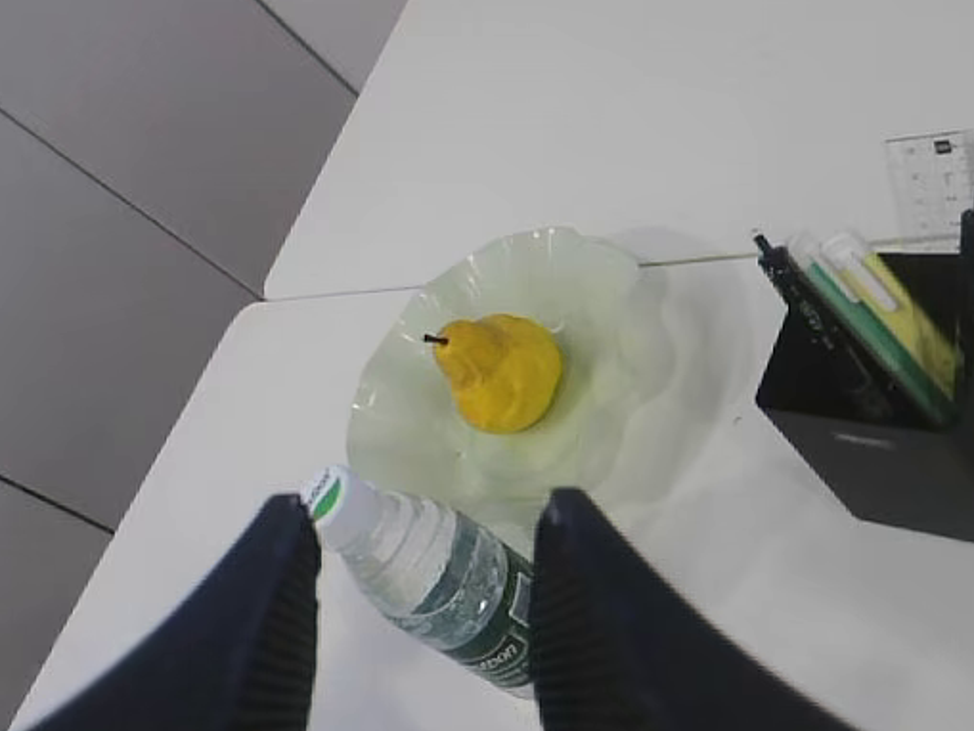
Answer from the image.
How far is the pear located at (504,372) in front of your fingers, counting only the gripper's forward direction (cm)? Answer in JSON.
Answer:
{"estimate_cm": 39.3}
You're trying to reach the pear located at (504,372). Move left or right? Answer in JSON.
Answer:
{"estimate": "right"}
